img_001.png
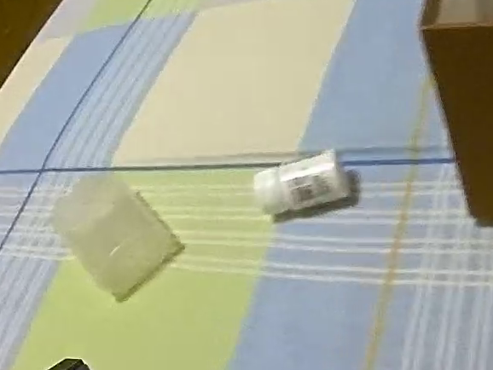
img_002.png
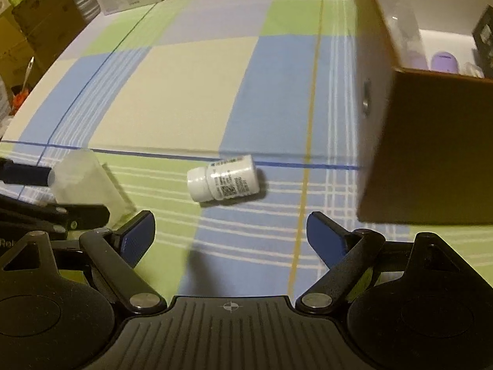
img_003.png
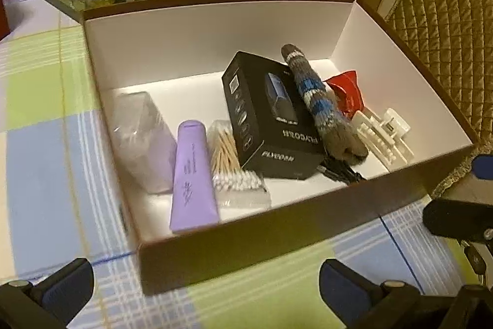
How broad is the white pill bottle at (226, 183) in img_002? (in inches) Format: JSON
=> {"answer_in": 1.1}
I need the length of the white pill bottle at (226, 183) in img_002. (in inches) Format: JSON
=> {"answer_in": 1.9}
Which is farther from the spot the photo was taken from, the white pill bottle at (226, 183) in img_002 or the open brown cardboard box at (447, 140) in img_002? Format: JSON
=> {"answer": "white pill bottle"}
